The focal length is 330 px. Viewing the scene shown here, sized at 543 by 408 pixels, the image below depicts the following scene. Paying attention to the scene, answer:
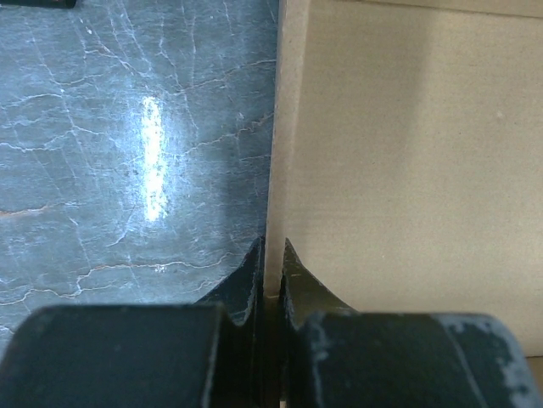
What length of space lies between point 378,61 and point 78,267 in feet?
0.518

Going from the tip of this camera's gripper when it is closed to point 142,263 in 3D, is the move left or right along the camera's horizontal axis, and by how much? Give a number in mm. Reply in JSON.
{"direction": "left", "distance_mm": 60}

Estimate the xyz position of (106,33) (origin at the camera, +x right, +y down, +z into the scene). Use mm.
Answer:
(-64, -65, 124)

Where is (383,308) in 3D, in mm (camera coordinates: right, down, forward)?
(56, 54, 173)

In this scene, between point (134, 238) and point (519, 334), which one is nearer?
point (134, 238)

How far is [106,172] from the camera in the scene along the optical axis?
13.9 centimetres

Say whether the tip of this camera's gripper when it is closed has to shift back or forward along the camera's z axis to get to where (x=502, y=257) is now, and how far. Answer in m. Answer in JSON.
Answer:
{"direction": "forward", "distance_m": 0.022}

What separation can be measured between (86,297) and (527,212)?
0.716ft

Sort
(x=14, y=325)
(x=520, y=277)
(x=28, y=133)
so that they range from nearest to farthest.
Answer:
(x=28, y=133) < (x=14, y=325) < (x=520, y=277)

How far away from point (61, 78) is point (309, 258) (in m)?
0.128

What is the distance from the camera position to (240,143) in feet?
0.467

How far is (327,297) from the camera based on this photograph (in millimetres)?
85

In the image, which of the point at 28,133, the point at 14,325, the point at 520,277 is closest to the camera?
the point at 28,133

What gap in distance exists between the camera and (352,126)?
14.1 cm

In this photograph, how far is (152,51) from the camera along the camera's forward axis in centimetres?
12.8

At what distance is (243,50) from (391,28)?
60 mm

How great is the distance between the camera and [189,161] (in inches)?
5.59

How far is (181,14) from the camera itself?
0.411 ft

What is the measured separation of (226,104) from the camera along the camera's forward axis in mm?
137

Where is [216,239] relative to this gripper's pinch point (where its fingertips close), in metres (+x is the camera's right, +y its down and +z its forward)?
(-0.026, -0.003, 0.004)

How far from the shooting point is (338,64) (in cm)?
13.3

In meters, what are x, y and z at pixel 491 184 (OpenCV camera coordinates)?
(0.103, -0.010, 0.157)

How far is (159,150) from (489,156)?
0.486ft

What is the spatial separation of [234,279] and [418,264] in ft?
0.353

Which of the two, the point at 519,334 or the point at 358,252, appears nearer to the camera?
the point at 358,252

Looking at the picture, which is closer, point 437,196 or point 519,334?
point 437,196

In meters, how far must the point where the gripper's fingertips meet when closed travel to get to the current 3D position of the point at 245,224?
0.016
